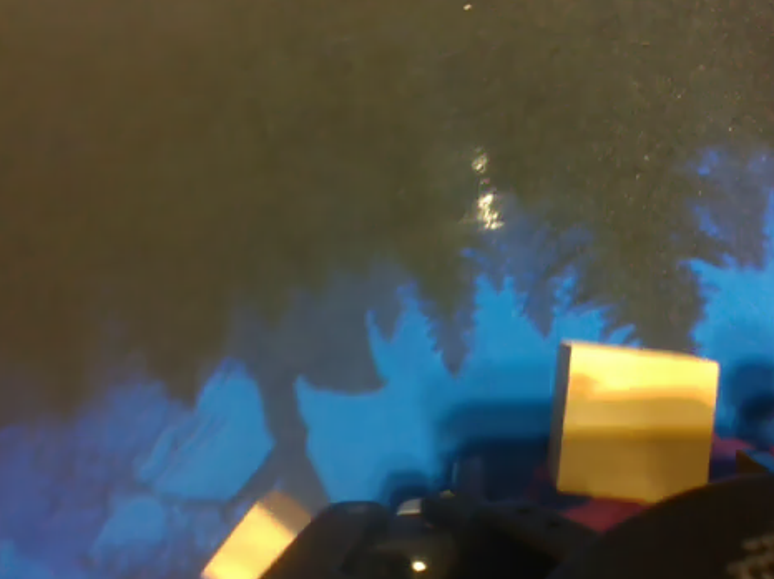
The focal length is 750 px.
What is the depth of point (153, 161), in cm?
30.5
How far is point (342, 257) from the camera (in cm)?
30.4
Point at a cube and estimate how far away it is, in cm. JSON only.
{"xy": [633, 395], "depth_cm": 25.5}
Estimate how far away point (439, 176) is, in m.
0.31
